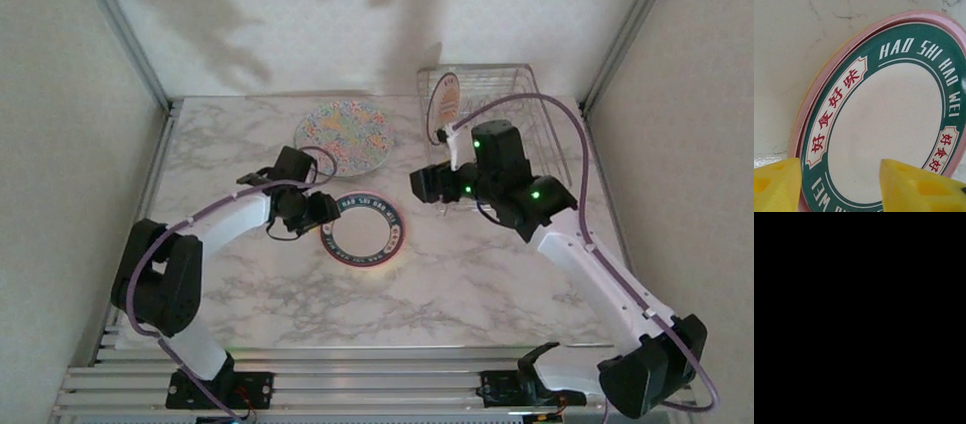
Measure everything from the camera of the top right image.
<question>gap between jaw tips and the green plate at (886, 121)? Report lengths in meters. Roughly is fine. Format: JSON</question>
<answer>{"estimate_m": 0.09}</answer>
